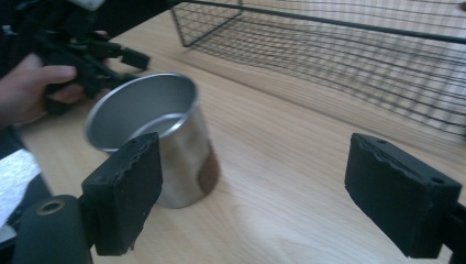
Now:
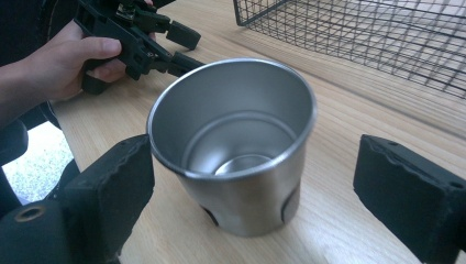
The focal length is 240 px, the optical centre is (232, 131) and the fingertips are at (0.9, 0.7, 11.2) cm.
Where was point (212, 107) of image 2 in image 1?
[144, 111]
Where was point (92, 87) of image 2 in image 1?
[55, 109]
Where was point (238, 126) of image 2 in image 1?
[168, 124]
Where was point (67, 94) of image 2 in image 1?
[31, 116]
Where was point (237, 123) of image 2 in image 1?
[167, 123]
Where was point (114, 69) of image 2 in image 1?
[73, 92]
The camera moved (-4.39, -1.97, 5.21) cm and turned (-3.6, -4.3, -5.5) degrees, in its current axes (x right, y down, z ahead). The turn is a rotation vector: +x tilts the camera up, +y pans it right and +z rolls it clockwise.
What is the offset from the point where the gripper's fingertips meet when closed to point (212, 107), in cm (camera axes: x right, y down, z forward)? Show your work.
Same point in image 1: (144, 111)
Lens distortion: small
Corrected for the turn = (144, 111) rotated by (3.6, 4.3, 5.5) degrees = (166, 89)
Disparity in x = 166 - 212 = -46 px
Pixels from centre = 166 - 232 = -66 px
Depth = (focal length * move right - pixels from centre * move ahead) / disparity = (240 * (-4.39) - (-66) * 5.21) / (-46) = (-1053.6 - (-343.86)) / (-46) = -709.74 / (-46) = 15.4 cm
Right of the camera = (x - centre x) * depth / focal length = (212 - 232) * 15.4 / 240 = -1.3 cm
Down from the camera = (y - centre y) * depth / focal length = (107 - 131) * 15.4 / 240 = -1.5 cm
Offset = (right, down, depth) - fingertips = (-1.3, -1.5, 15.4) - (0.9, 0.7, 11.2) = (-2.2, -2.2, 4.2) cm
Would closing now pinch that exact spot? no
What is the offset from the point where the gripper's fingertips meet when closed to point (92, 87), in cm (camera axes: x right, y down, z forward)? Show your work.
Same point in image 1: (55, 109)
Lens distortion: small
Corrected for the turn = (55, 109) rotated by (3.6, 4.3, 5.5) degrees = (83, 80)
Disparity in x = 83 - 92 = -9 px, too small to triangulate
Estimated depth ≈ 27.6 cm
Right of the camera = (x - centre x) * depth / focal length = (92 - 232) * 27.6 / 240 = -16.1 cm
Down from the camera = (y - centre y) * depth / focal length = (87 - 131) * 27.6 / 240 = -5.1 cm
Offset = (right, down, depth) - fingertips = (-16.1, -5.1, 27.6) - (0.9, 0.7, 11.2) = (-17.0, -5.8, 16.4) cm
Would closing now pinch that exact spot? no
